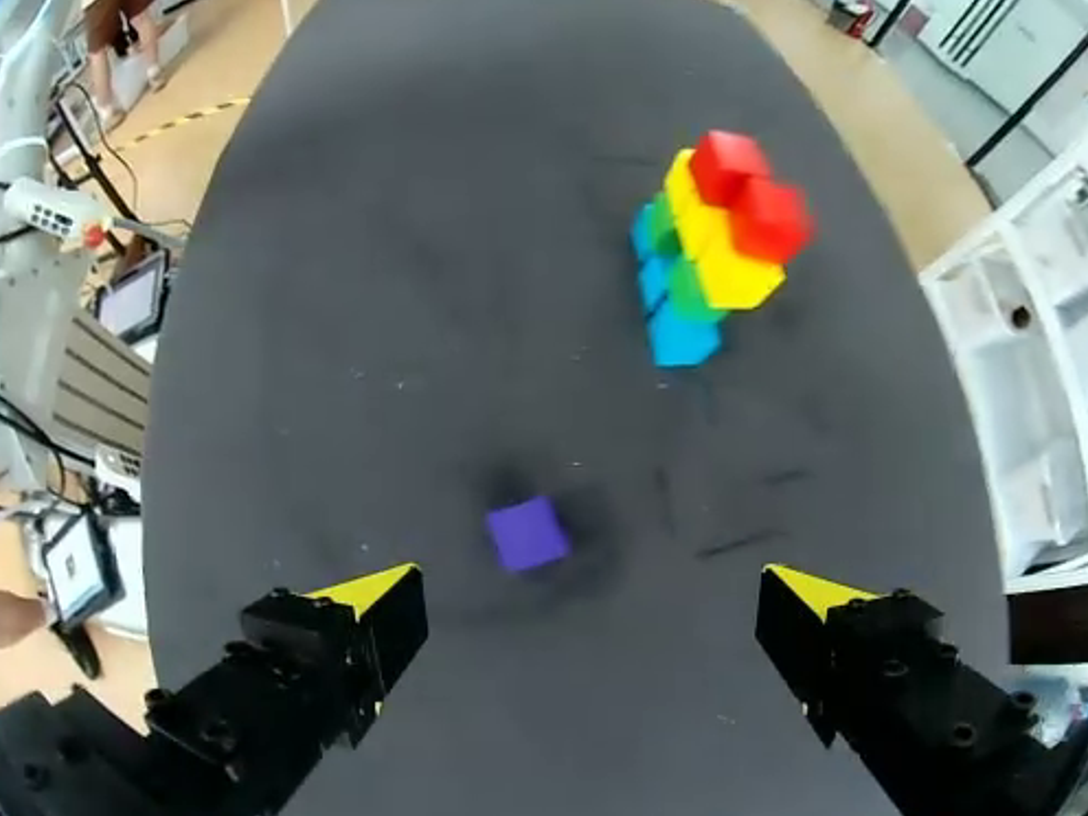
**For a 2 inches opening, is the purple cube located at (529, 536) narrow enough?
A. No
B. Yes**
B. Yes

